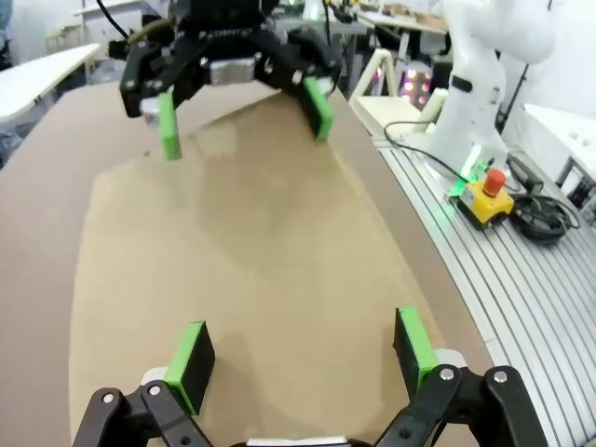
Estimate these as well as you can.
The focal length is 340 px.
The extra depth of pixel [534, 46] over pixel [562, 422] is 9.1 centimeters.
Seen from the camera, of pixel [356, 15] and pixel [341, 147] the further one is pixel [356, 15].
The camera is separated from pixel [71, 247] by 29.0 centimeters.
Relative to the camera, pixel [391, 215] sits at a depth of 36.5 centimeters.
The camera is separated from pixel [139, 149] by 42.3 centimeters.
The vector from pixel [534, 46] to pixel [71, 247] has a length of 69.6 centimeters.
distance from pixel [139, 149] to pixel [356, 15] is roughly 209.3 centimeters
